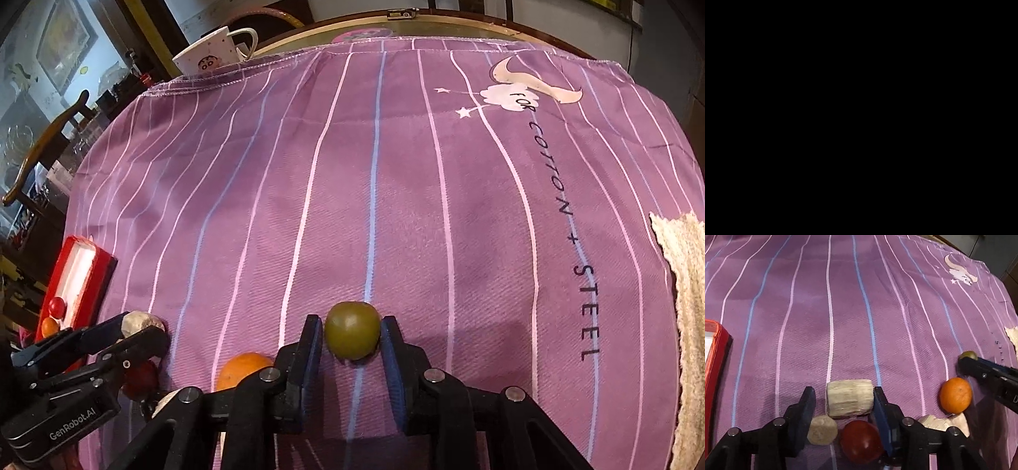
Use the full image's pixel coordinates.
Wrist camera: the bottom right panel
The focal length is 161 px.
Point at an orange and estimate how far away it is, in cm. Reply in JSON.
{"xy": [955, 395], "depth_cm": 11.5}
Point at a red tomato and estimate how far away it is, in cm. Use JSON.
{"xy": [861, 441], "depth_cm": 9.3}
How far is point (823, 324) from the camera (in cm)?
15.6
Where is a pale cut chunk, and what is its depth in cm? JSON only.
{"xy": [849, 401], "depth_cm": 10.8}
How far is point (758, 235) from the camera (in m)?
0.235
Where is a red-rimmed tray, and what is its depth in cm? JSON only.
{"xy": [721, 340], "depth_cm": 11.6}
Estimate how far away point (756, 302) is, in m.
0.159
